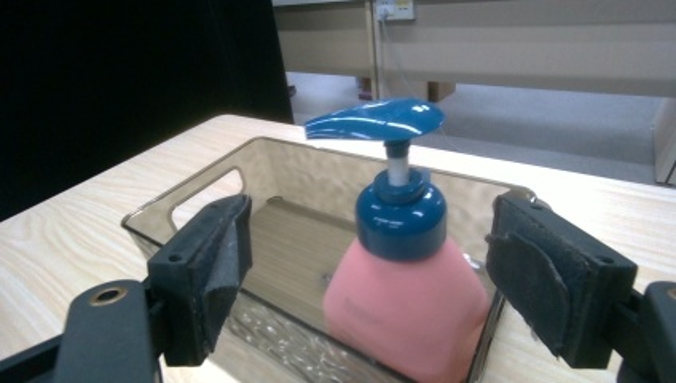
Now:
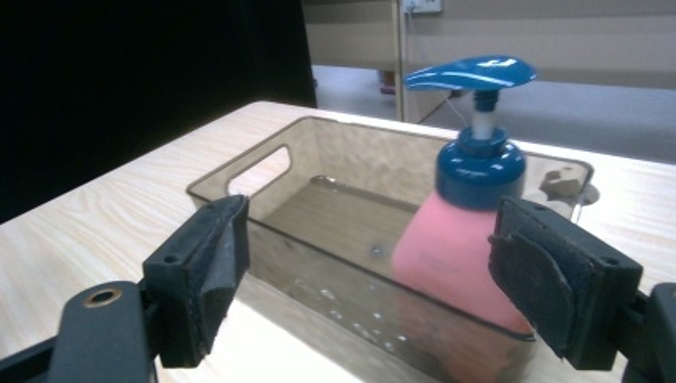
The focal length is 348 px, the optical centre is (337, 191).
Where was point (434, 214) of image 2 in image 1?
[356, 263]
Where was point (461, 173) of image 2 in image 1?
[379, 222]
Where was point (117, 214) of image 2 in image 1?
[61, 241]
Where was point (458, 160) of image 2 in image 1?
[376, 207]
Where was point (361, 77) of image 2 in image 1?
[339, 83]
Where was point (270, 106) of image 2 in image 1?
[234, 119]
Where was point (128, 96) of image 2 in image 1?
[91, 108]
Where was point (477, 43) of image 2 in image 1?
[450, 51]
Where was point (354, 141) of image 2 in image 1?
[307, 162]
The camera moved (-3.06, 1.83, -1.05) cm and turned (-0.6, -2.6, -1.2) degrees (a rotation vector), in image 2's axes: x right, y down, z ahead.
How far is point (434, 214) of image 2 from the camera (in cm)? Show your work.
Same point in image 1: (356, 263)
Lens distortion: small
With the camera's turn undone = (356, 263) rotated by (0.6, 2.6, 1.2) degrees = (370, 260)
Disparity in x = 370 - 434 = -64 px
Pixels from centre = 370 - 337 = 33 px
Depth = (focal length * move right - pixels from centre * move ahead) / disparity = (348 * (-3.06) - 33 * (-1.05)) / (-64) = (-1064.88 - (-34.65)) / (-64) = -1030.23 / (-64) = 16.1 cm
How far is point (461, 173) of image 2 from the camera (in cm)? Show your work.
Same point in image 1: (379, 222)
Lens distortion: small
With the camera's turn undone = (379, 222) rotated by (0.6, 2.6, 1.2) degrees = (394, 220)
Disparity in x = 394 - 461 = -67 px
Pixels from centre = 394 - 337 = 57 px
Depth = (focal length * move right - pixels from centre * move ahead) / disparity = (348 * (-3.06) - 57 * (-1.05)) / (-67) = (-1064.88 - (-59.85)) / (-67) = -1005.03 / (-67) = 15.0 cm
